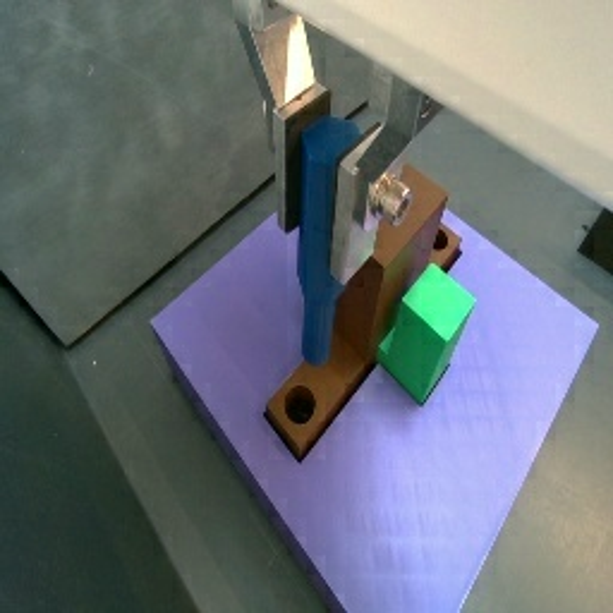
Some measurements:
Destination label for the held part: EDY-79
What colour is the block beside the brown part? The block is bright green.
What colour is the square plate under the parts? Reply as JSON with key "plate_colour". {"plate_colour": "purple"}
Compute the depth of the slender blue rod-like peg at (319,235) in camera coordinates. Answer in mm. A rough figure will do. Roughly 138 mm
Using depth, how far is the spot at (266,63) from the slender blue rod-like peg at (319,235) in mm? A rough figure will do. Roughly 47 mm
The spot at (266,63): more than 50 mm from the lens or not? Yes
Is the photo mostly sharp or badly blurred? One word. Sharp
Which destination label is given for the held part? EDY-79
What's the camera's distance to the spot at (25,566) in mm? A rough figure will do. Roughly 151 mm
